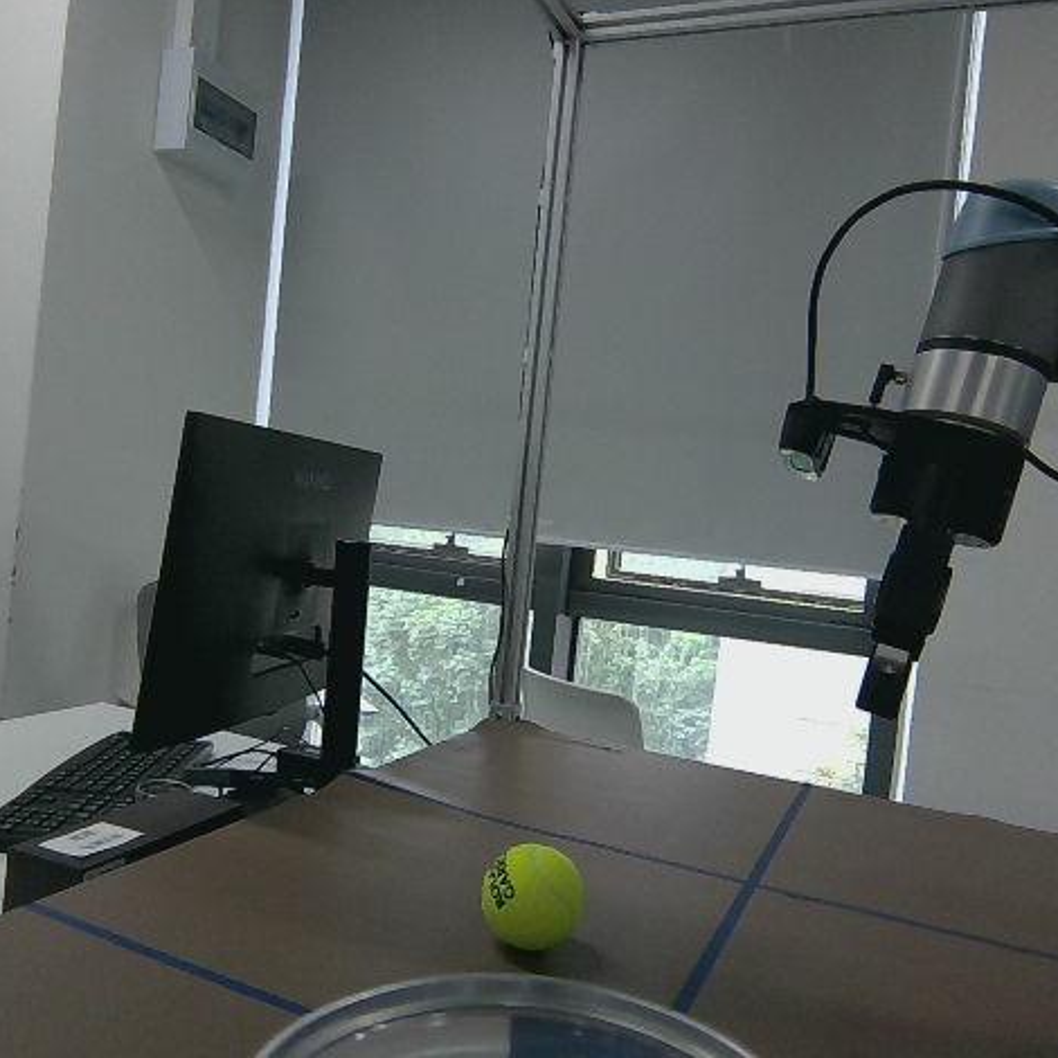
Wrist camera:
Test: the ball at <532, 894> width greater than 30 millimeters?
yes

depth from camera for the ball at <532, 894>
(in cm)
67.5 centimeters

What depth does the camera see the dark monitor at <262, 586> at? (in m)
1.104 meters

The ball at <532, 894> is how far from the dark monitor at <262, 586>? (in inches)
20.7 inches

